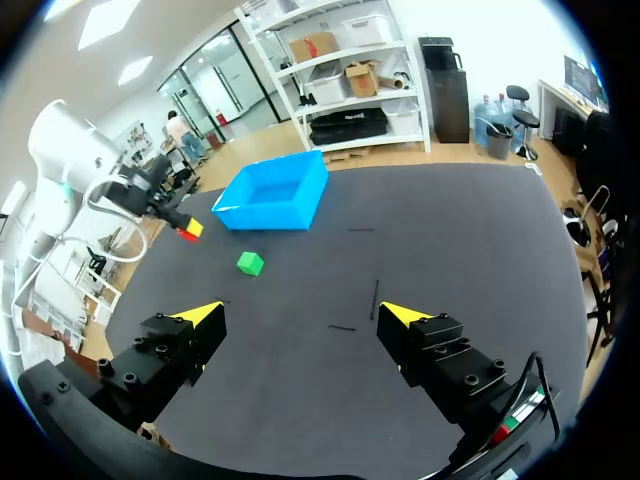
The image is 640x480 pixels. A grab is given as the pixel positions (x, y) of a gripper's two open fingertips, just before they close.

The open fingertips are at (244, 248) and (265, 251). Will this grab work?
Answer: No

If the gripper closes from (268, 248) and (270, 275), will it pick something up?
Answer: No

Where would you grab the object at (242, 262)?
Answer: [[241, 283], [257, 249]]

